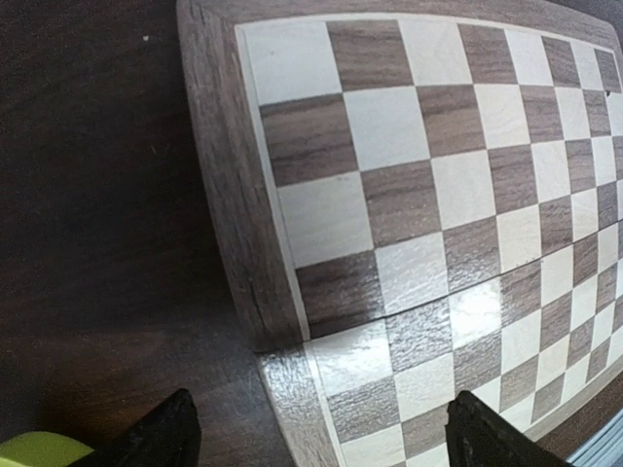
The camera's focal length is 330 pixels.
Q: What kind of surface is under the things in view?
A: A dark, wood-like surface.
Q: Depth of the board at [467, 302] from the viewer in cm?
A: 13.5 cm
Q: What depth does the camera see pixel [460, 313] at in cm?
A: 13.5 cm
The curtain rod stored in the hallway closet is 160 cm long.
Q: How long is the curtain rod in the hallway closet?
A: The curtain rod is 160 cm long.
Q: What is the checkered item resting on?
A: It is resting on a dark brown surface.
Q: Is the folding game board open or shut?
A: The game board is lying open.
